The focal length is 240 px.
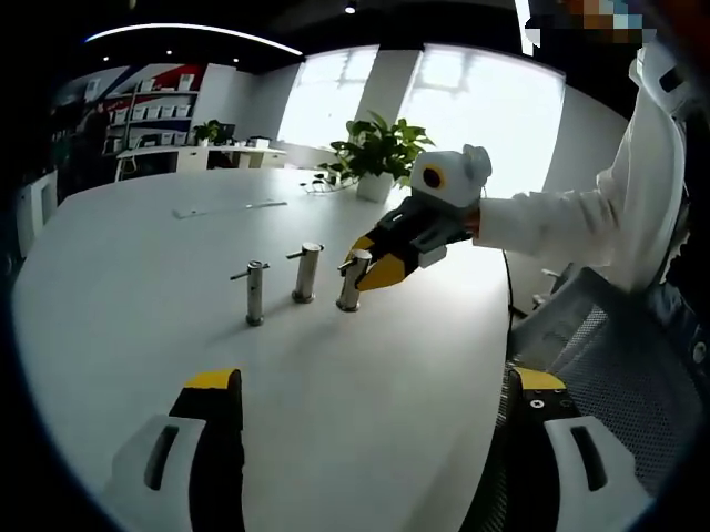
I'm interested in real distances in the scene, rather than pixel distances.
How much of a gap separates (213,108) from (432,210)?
550.7 cm

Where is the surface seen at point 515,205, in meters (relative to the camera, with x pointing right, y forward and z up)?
(0.186, 0.251, 0.083)

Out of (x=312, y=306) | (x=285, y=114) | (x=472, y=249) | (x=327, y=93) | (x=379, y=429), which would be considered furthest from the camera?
(x=285, y=114)

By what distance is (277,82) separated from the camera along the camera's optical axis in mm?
3271

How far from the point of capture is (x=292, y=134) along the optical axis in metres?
3.393

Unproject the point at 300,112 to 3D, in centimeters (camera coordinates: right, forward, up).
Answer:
(-118.2, 320.5, 268.5)

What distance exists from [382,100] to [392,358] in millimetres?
3033

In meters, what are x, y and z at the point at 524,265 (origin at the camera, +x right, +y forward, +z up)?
(1.572, 2.026, 0.053)

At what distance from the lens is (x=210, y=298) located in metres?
0.210

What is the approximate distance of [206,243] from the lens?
0.299 metres

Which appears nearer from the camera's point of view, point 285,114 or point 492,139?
point 492,139

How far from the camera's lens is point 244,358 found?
0.167 m

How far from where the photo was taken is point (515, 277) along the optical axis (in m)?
2.102

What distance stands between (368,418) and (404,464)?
0.156 ft

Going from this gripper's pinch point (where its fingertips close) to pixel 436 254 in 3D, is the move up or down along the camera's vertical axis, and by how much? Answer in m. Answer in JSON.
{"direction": "up", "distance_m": 0.076}

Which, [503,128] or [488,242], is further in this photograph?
[503,128]

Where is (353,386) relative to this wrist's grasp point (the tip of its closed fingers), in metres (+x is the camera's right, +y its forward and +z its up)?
(-0.017, 0.064, -0.038)

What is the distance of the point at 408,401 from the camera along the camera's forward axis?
178 mm

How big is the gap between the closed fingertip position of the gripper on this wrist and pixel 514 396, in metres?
0.072

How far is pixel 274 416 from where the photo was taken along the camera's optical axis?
5.27 inches

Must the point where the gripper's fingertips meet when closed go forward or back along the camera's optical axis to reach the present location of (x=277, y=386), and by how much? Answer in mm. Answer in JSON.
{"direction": "forward", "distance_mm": 42}

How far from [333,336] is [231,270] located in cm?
15.9

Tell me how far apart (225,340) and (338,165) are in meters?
0.748

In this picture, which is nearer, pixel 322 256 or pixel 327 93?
pixel 322 256

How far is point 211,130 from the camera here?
211.4 centimetres

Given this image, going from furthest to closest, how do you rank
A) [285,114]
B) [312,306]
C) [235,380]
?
[285,114] → [312,306] → [235,380]

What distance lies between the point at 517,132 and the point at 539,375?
262.2cm
